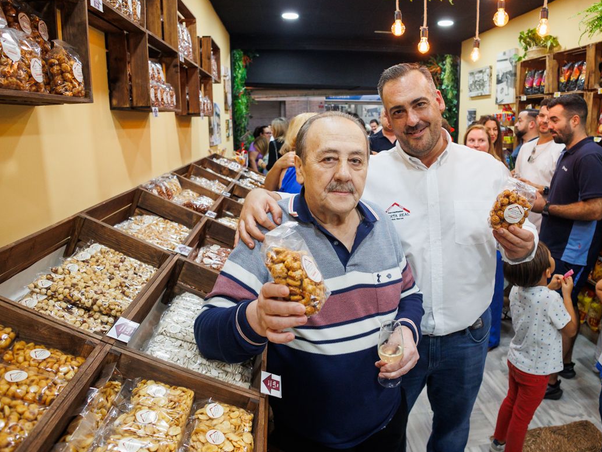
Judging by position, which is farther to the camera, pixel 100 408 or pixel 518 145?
pixel 518 145

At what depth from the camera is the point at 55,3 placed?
1645mm

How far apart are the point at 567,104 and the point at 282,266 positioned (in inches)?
113

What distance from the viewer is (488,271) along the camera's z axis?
176 centimetres

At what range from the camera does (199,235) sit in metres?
2.47

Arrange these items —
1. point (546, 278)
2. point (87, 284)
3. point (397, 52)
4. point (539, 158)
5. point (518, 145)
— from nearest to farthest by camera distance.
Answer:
point (87, 284) → point (546, 278) → point (539, 158) → point (518, 145) → point (397, 52)

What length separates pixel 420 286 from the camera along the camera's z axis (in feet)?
5.65

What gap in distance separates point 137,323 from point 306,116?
189cm

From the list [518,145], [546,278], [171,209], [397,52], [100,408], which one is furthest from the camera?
[397,52]

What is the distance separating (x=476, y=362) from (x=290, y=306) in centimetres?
125

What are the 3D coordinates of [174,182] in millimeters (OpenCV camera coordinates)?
(-960, -344, 3422)

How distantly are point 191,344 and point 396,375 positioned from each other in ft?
2.44

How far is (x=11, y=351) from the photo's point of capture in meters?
1.28

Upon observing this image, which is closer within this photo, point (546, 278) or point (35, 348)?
point (35, 348)

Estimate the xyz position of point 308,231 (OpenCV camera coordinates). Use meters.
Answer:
(0.03, 0.02, 1.33)

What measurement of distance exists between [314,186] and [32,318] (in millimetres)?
887

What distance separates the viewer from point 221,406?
1.32 meters

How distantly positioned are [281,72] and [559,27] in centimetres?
530

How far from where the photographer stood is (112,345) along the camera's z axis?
4.36ft

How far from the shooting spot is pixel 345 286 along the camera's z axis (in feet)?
4.27

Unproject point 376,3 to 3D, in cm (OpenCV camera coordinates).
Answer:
(108, -312, 575)

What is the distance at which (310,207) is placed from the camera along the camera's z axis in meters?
1.36
